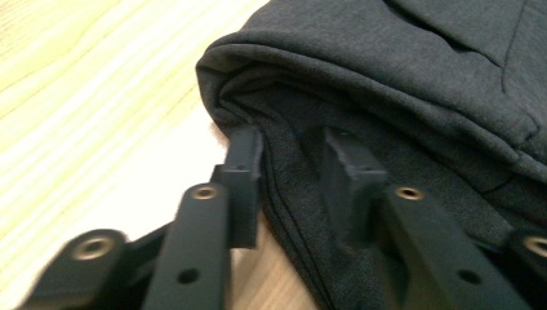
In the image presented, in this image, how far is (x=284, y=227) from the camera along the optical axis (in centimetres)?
10.2

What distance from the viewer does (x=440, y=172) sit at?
0.11 meters

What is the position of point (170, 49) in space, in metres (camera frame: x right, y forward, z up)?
(-0.053, 0.143, 0.054)

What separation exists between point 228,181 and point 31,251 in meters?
0.10

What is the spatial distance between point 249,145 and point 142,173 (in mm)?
61

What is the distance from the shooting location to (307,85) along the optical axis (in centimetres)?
10.2

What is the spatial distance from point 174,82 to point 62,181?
0.218 feet

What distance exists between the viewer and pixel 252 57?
0.305 ft

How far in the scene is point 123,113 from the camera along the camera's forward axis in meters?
0.13

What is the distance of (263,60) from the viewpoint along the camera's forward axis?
0.09m

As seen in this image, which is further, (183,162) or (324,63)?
(183,162)

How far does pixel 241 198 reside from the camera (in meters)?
0.08

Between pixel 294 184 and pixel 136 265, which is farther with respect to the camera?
pixel 294 184

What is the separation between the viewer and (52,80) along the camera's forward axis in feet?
0.44

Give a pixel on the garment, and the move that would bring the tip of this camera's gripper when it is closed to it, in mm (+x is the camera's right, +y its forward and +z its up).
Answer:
(399, 78), offset (30, -23, 26)

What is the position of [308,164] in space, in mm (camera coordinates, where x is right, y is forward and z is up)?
(14, 108, -4)

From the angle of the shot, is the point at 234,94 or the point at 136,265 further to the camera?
the point at 234,94
